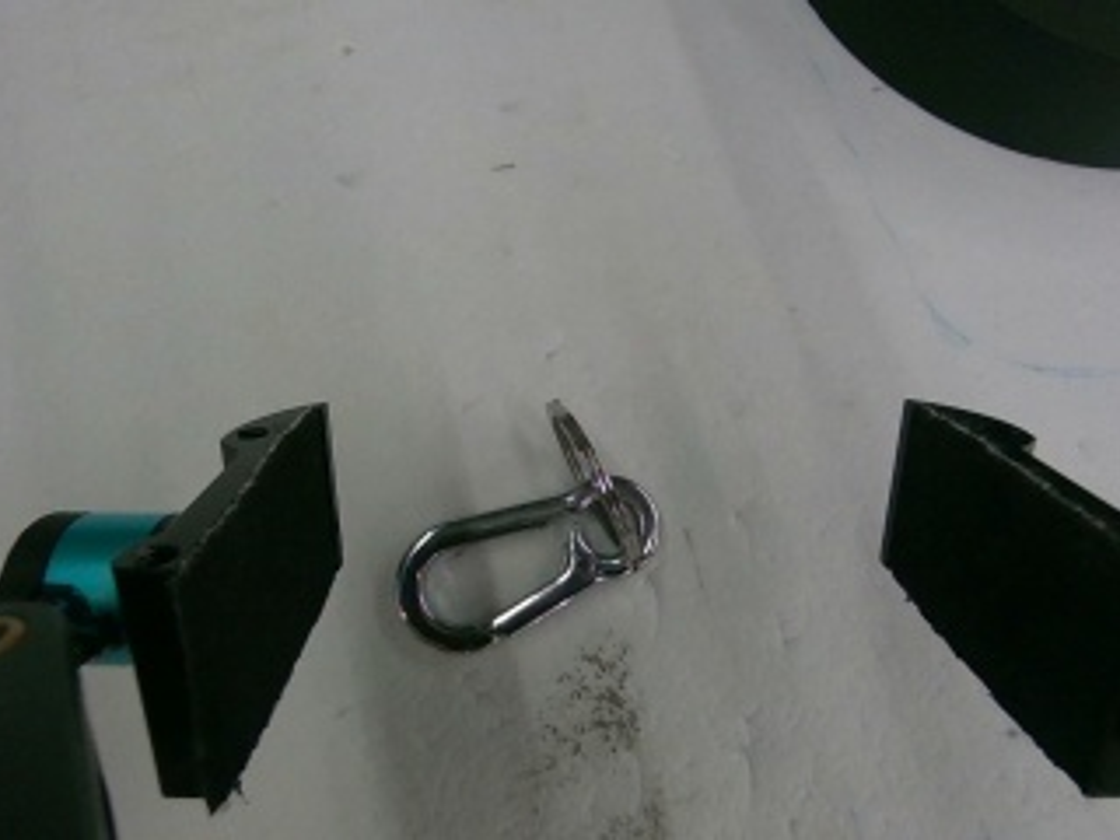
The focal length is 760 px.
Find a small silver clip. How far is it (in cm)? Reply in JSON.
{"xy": [607, 498], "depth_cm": 14.0}
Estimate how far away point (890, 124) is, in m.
0.17
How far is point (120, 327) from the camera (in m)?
0.15
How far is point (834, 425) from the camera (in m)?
0.15
